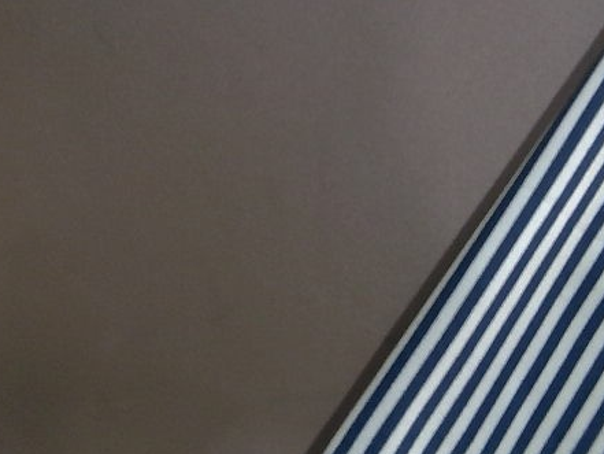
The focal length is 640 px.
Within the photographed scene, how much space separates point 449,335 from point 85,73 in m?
0.12

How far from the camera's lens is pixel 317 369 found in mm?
164

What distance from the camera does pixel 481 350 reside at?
15.9cm

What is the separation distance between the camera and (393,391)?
16.1 cm

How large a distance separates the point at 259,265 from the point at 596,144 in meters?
0.09

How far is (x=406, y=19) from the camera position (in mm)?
165

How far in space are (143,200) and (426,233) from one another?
0.242 ft

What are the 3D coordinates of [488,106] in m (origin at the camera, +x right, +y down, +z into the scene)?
(0.049, -0.032, 0.162)

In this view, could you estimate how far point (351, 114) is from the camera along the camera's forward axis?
0.542 ft

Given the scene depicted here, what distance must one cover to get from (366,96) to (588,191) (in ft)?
0.20

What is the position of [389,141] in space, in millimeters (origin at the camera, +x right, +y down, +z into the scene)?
(23, -22, 164)

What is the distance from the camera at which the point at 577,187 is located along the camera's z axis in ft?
0.52

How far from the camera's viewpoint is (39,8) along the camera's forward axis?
0.17 m

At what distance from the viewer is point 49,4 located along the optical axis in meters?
0.17

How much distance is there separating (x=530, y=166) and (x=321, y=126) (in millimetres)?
55

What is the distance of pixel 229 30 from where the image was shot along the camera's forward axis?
0.17 metres

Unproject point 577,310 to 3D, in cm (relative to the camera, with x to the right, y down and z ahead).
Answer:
(6.9, 2.1, 15.7)

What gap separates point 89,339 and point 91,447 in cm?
2.7
